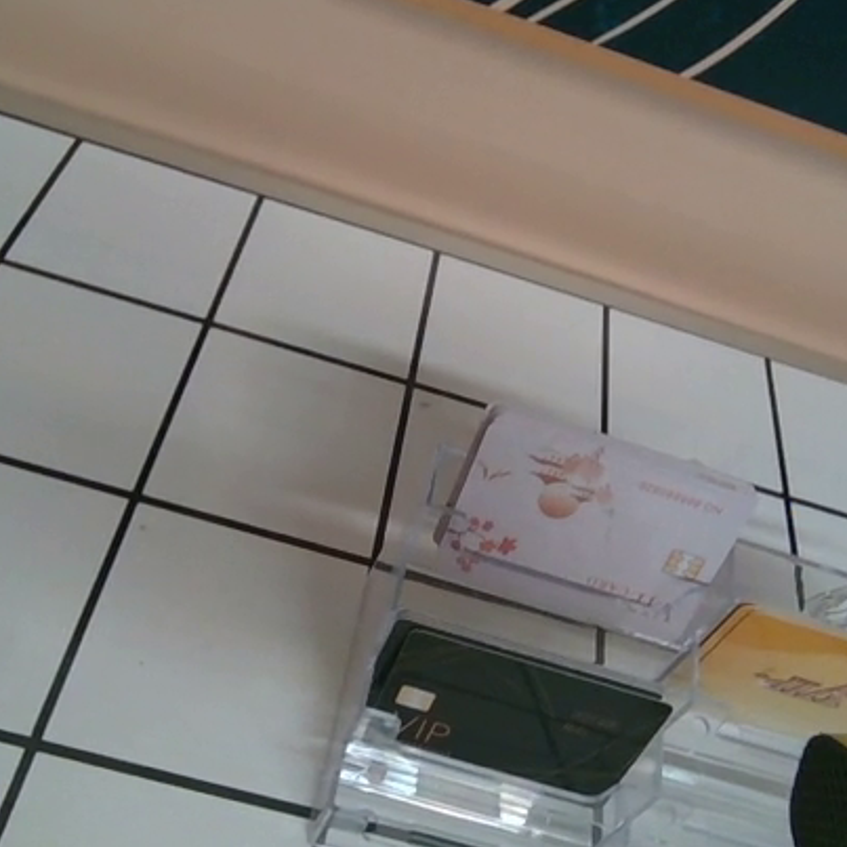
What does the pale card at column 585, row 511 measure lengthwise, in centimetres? I'd put the pale card at column 585, row 511 at 8.8 centimetres.
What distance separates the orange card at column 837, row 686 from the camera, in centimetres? 26.6 centimetres from the camera.
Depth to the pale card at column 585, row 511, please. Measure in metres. The pale card at column 585, row 511 sits about 0.254 metres away.
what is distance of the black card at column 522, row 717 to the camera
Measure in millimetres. About 259 millimetres from the camera.
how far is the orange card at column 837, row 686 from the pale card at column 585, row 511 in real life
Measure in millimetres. approx 103 millimetres
